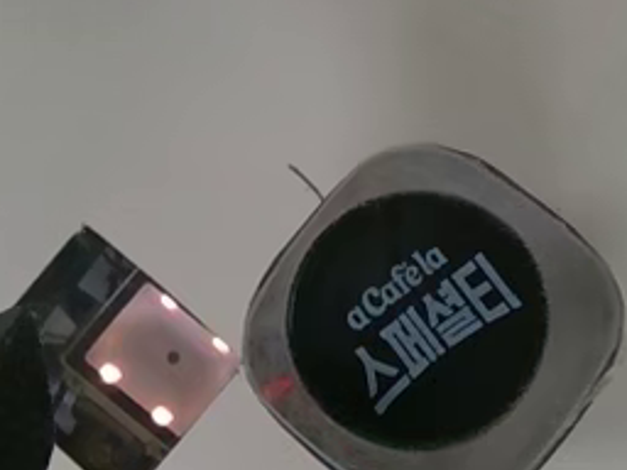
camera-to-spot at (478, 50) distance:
31.2 centimeters
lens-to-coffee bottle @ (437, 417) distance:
14.3 centimeters
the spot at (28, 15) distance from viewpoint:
34.0 centimeters
